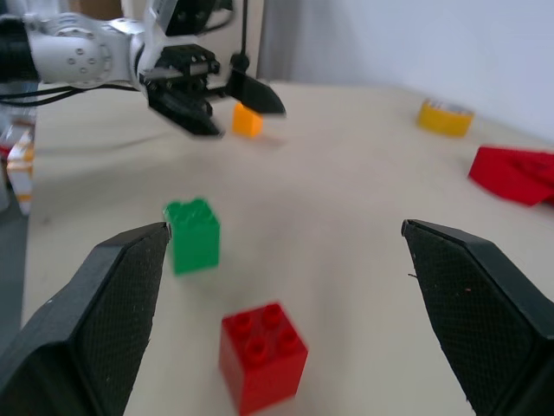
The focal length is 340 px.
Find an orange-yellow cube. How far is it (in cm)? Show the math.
Location: (246, 120)
Endpoints: (232, 116), (262, 126)
Apparent size = √((262 - 232)² + (126 - 116)²) = 32 px
True size ≈ 4.4 cm
Depth = focal length · true size / apparent size = 340 · 4.4 / 32 = 46.8 cm
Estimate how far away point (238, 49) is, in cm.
101.6
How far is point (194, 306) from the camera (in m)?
0.210
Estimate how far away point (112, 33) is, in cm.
30.0
